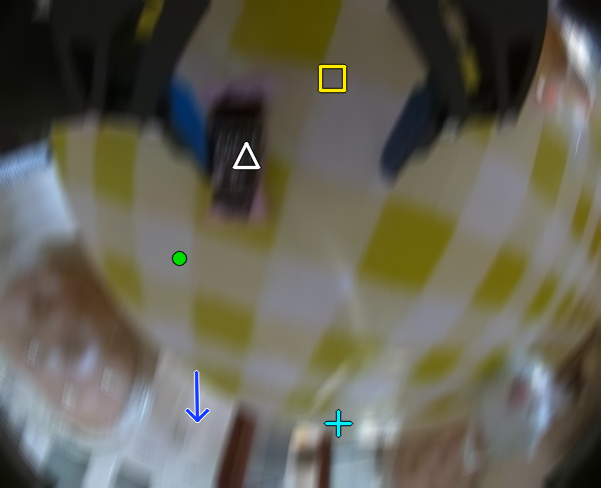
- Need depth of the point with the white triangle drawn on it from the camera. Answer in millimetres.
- Relative to the camera, the point with the white triangle drawn on it sits at a depth of 99 millimeters.
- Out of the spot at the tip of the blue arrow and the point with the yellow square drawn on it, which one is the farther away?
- Ranking the spot at the tip of the blue arrow and the point with the yellow square drawn on it by depth, the farther comes out as the spot at the tip of the blue arrow.
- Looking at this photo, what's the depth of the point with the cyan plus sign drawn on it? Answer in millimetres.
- The camera sees the point with the cyan plus sign drawn on it at a depth of 255 millimeters.
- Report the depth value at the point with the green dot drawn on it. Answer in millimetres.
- In this image, the depth of the point with the green dot drawn on it is roughly 143 millimeters.
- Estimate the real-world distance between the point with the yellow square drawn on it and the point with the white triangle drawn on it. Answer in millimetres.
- The distance from the point with the yellow square drawn on it to the point with the white triangle drawn on it is 56 millimeters.
